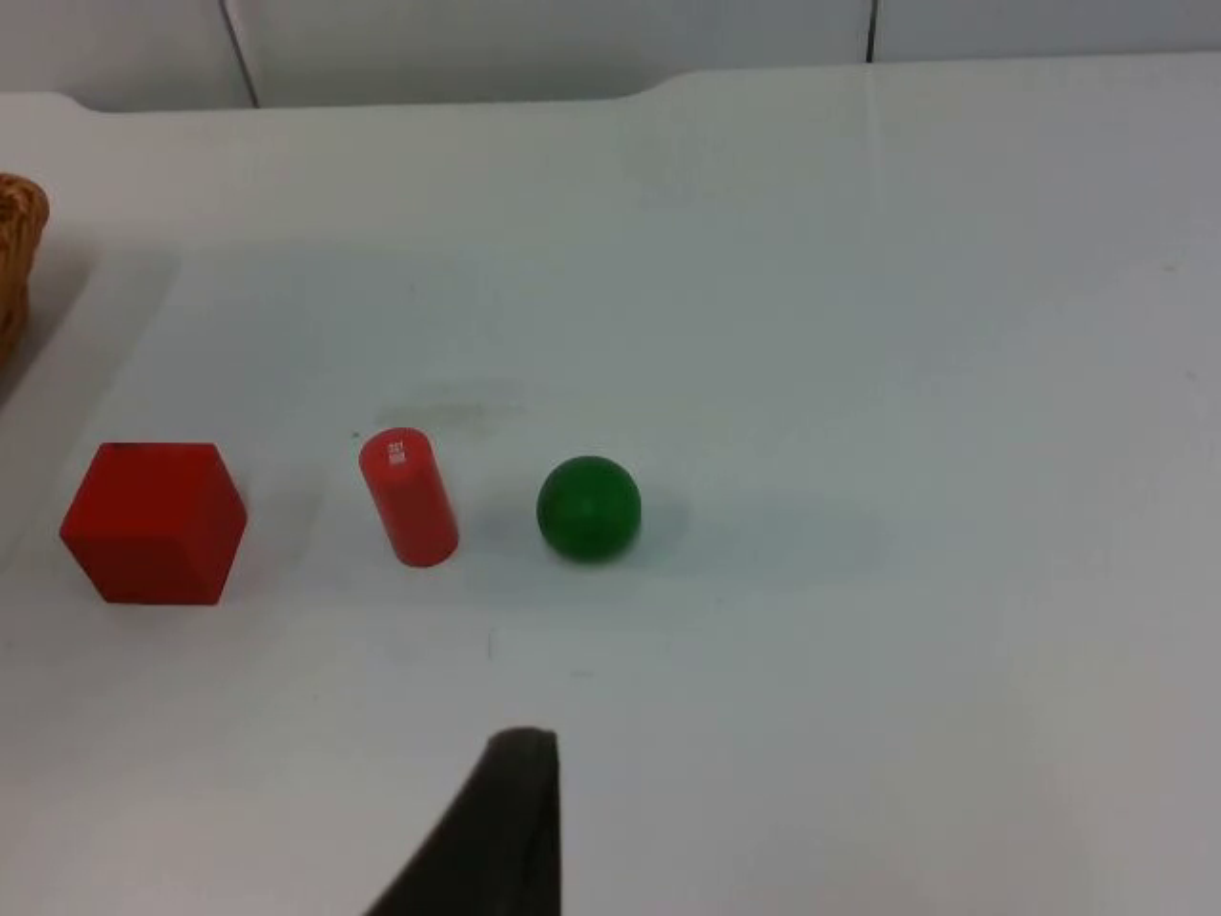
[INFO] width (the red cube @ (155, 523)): 73 millimeters.
